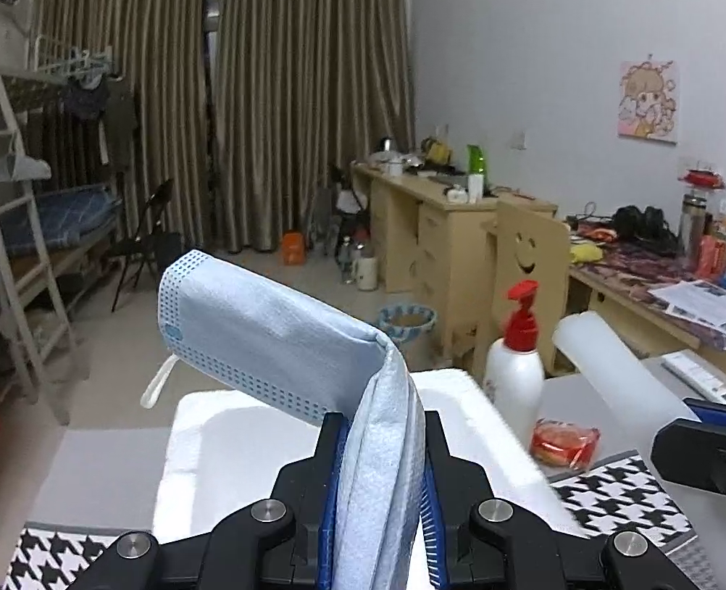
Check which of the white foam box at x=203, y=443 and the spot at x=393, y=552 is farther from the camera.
The white foam box at x=203, y=443.
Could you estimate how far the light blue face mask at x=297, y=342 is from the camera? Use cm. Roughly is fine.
12 cm.
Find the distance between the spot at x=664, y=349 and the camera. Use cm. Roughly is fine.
77 cm.
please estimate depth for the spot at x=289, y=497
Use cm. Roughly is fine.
9 cm.
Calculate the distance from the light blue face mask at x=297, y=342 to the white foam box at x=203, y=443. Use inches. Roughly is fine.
5 in.
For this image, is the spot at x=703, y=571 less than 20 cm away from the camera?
No.
